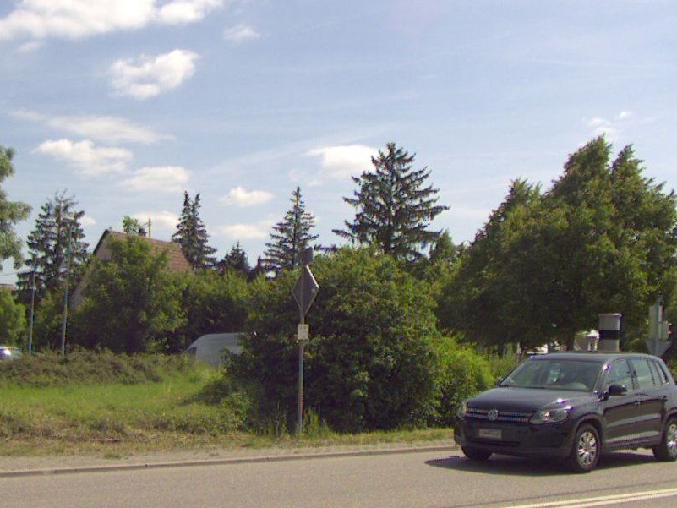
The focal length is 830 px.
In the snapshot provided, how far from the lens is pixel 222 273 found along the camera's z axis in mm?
61093

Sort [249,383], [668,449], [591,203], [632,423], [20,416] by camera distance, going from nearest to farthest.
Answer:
[632,423], [668,449], [20,416], [249,383], [591,203]

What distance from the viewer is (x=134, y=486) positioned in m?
8.50

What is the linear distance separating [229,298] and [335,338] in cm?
3054

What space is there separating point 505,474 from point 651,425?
3.80 metres

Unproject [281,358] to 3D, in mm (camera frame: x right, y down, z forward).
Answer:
(-1429, 2526, 21137)

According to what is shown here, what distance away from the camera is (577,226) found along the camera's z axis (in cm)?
3421

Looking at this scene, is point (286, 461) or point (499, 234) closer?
point (286, 461)

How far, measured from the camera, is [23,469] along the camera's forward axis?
30.1 feet

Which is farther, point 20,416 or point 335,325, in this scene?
point 335,325

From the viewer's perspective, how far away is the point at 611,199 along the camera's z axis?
3532 centimetres

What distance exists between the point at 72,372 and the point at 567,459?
1835 cm

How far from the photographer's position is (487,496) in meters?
9.13

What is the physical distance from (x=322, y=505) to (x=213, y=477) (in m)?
1.86

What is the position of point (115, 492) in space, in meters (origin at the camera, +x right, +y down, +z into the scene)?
(-2.23, 2.31, 8.01)

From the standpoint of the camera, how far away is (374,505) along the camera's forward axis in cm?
813

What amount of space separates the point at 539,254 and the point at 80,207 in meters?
46.1

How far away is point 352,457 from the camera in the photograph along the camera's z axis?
1179 centimetres

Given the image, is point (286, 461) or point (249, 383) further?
point (249, 383)

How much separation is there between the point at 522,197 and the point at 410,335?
17.6 meters

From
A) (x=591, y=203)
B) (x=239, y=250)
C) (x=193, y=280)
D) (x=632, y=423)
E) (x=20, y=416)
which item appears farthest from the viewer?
(x=239, y=250)

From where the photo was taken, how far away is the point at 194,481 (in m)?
9.02

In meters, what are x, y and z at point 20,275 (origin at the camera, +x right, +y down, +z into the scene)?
(-27.22, 1.55, 68.60)
